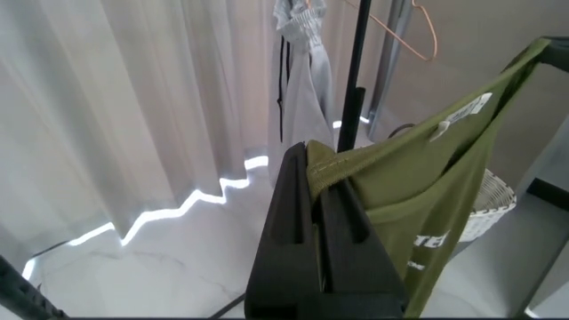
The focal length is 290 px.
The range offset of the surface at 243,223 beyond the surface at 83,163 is one foot.
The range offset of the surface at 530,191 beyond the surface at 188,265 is one foot.
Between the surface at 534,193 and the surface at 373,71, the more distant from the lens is the surface at 373,71.
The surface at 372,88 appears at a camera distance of six feet.
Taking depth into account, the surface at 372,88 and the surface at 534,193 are three feet apart.
